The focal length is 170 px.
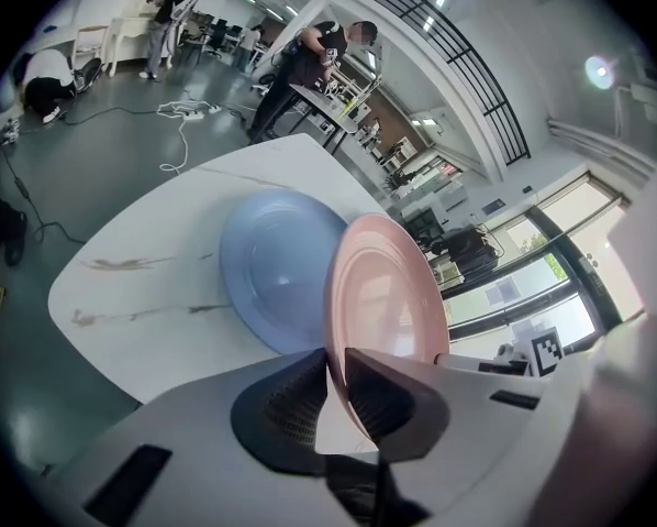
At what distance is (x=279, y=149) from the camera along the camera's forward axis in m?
0.345

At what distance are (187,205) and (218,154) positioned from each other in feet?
5.011

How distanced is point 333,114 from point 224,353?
1692 millimetres

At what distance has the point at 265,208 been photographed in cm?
21.6

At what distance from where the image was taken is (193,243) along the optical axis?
154 mm

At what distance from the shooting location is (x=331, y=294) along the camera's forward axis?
110 millimetres

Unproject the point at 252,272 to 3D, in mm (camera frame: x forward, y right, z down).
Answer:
(186, -90, 10)

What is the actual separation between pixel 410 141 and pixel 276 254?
6.872m

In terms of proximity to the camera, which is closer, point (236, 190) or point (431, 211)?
point (236, 190)

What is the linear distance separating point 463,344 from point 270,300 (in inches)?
120.01

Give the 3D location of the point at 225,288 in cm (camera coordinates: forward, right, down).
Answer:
(15.9, -10.8, 2.6)

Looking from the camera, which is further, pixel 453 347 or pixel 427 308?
pixel 453 347

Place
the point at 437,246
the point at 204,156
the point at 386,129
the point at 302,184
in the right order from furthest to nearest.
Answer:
the point at 386,129 → the point at 437,246 → the point at 204,156 → the point at 302,184

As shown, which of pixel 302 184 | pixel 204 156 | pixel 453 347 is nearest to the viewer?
pixel 302 184

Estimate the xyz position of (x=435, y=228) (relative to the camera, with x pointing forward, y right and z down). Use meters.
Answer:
(3.287, 2.377, -0.799)

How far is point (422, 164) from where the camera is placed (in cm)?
498.4

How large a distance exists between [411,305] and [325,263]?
142 mm

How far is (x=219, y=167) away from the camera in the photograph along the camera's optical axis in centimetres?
21.4

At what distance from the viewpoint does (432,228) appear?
132.17 inches

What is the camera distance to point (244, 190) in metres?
0.230

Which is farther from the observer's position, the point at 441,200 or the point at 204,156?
the point at 441,200

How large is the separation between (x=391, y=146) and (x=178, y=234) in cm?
689.9

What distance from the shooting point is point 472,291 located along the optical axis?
7.591 ft
